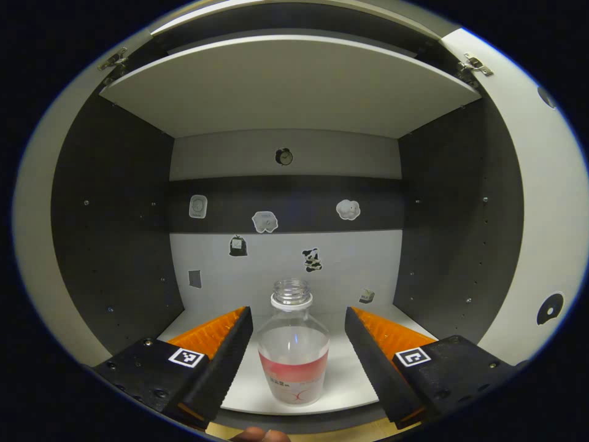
**At what distance from the camera does the spot at pixel (264, 118) appear? Use a full sentence.**
The camera's distance to the spot at pixel (264, 118) comes out to 11.7 in.

**the spot at pixel (164, 140) vs the spot at pixel (329, 81), which is further away
Use a full sentence.**
Between the spot at pixel (164, 140) and the spot at pixel (329, 81), the object deeper in the scene is the spot at pixel (164, 140).

**need distance the spot at pixel (264, 118) to the spot at pixel (180, 139)
Use a full sentence.**
Going straight from the spot at pixel (264, 118) to the spot at pixel (180, 139) covers 7.6 in.

